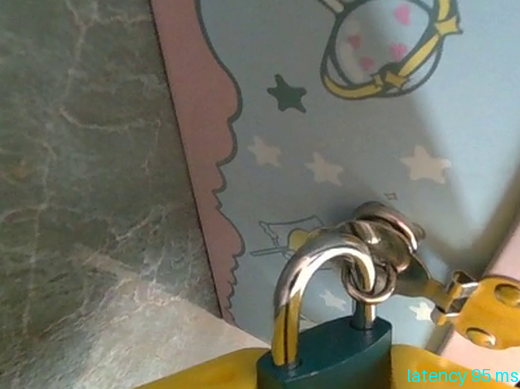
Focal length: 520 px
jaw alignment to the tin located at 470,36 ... Right by 1.6 cm, up by 6.1 cm
